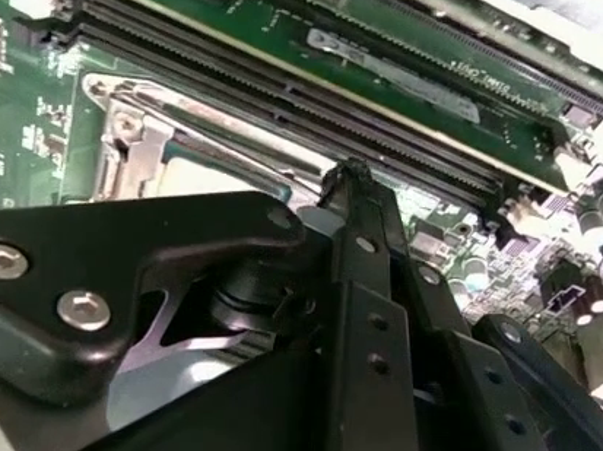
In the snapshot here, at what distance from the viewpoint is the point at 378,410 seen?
7.4 cm

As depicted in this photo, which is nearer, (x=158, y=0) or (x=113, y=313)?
(x=113, y=313)

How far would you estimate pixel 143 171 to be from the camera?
192mm

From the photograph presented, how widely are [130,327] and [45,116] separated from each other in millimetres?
140

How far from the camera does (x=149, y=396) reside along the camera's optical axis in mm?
250

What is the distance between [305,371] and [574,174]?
0.105 meters

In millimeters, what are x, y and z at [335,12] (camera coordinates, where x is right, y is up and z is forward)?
(9, 57, 155)

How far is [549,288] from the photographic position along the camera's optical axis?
0.201 meters

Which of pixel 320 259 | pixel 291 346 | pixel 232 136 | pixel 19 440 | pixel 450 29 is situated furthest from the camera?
pixel 232 136

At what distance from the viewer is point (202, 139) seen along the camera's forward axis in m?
0.184

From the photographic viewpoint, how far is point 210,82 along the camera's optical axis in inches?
6.68

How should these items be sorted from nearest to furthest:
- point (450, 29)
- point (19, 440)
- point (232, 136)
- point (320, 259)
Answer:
point (19, 440)
point (320, 259)
point (450, 29)
point (232, 136)

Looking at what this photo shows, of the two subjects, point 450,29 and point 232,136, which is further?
point 232,136

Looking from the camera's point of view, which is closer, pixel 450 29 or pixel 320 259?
pixel 320 259

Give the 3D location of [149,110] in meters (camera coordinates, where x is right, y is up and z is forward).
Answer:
(-0.046, 0.035, 0.179)

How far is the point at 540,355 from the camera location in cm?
11.7

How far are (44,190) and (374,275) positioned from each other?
5.97 inches

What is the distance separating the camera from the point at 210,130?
0.185m

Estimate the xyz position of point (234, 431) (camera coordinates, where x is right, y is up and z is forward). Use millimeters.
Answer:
(-8, -26, 72)

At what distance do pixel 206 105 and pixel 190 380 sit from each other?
0.448ft

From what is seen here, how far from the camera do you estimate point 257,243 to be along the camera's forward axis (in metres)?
0.106
